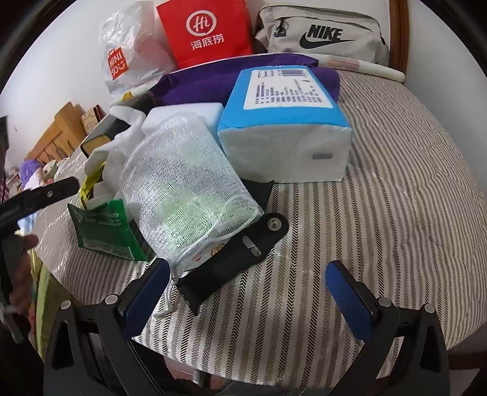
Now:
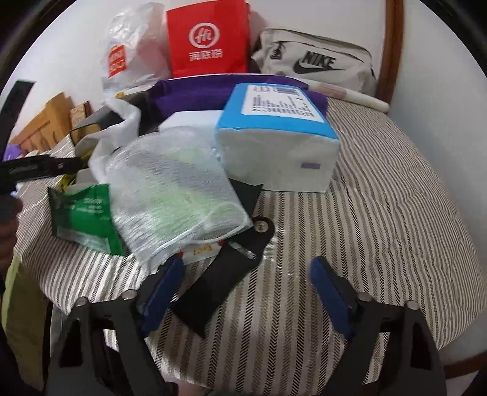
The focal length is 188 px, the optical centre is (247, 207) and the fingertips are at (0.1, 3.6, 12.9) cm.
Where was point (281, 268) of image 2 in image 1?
[295, 265]
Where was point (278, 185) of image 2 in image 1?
[291, 178]
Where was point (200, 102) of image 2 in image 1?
[207, 93]
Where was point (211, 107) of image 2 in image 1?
[218, 98]
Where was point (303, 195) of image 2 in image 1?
[317, 185]
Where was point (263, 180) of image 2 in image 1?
[274, 176]
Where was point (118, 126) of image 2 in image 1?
[125, 133]
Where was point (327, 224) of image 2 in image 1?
[343, 216]
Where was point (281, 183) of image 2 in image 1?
[293, 176]
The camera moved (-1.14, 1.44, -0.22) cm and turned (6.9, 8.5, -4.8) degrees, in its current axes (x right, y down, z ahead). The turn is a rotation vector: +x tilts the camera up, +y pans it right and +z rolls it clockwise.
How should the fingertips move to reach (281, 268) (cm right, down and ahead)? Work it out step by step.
Match in image 1: (295, 265)
Lens distortion: small
Without the rotation = (295, 265) rotated by (-6.9, -8.5, 4.8) degrees = (262, 292)
Disparity in y = 292 - 268 = 24 px
Pixels from centre = 292 - 207 = 85 px
Depth = (focal length · move down - pixels from centre · move ahead) / disparity = (188 · 1.44 - 85 · (-0.22)) / 24 = (270.72 - (-18.7)) / 24 = 289.42 / 24 = 12.1 cm
Right of the camera ≈ 2.3 cm
Down from the camera ≈ 4.1 cm
Offset = (right, down, depth) - fingertips = (2.3, 4.1, 12.1) - (0.1, 3.6, 12.9) = (2.2, 0.5, -0.8) cm
Would the fingertips close on that exact spot? maybe
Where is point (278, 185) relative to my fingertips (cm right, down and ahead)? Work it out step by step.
Match in image 1: (291, 178)
Lens distortion: small
Without the rotation = (291, 178) rotated by (-6.9, -8.5, 4.8) degrees = (263, 204)
Disparity in y = 204 - 185 = 19 px
Pixels from centre = 204 - 207 = -3 px
Depth = (focal length · move down - pixels from centre · move ahead) / disparity = (188 · 1.44 - (-3) · (-0.22)) / 19 = (270.72 - 0.66) / 19 = 270.06 / 19 = 14.2 cm
Right of the camera = (x - centre x) · depth / focal length = (278 - 247) · 14.2 / 188 = 2.3 cm
Down from the camera = (y - centre y) · depth / focal length = (185 - 207) · 14.2 / 188 = -1.7 cm
Offset = (right, down, depth) - fingertips = (2.3, -1.7, 14.2) - (0.1, 3.6, 12.9) = (2.2, -5.3, 1.3) cm
Would the fingertips close on that exact spot? no
